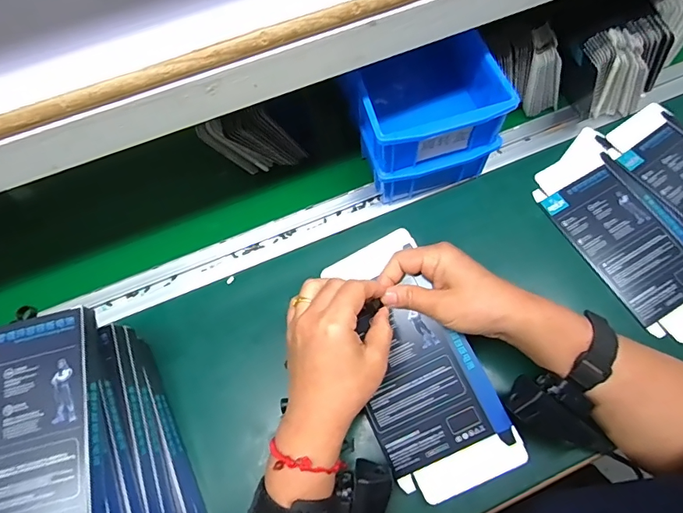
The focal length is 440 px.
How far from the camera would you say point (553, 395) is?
344mm

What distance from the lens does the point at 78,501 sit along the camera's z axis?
0.286 metres

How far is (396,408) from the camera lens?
15.16 inches

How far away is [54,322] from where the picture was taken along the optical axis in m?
0.327

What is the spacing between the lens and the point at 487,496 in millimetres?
368

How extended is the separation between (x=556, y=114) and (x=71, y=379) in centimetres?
56.9

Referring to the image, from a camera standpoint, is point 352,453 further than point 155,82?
Yes

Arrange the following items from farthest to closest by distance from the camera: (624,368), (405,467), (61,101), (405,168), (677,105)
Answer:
1. (677,105)
2. (405,168)
3. (405,467)
4. (624,368)
5. (61,101)

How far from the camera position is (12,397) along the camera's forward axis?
0.311 meters

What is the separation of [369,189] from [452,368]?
0.744 feet

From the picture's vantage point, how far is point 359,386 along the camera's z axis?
32.2 cm

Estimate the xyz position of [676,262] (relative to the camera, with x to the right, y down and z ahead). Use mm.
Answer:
(348, 6, 436)

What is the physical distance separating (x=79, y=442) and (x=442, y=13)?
0.397m

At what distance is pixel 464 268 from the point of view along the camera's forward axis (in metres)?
0.358

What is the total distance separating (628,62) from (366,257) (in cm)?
34.2

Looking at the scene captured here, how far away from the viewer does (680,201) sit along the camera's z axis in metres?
0.459

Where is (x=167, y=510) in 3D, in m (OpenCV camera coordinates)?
(-0.134, 0.197, 0.349)

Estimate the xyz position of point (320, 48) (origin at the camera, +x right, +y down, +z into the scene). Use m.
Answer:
(-0.015, -0.150, 0.314)

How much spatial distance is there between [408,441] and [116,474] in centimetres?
22.7

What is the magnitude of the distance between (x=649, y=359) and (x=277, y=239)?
0.369 meters

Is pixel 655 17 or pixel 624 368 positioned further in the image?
pixel 655 17

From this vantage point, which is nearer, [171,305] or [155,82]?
[155,82]

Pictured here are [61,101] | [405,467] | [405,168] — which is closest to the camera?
[61,101]
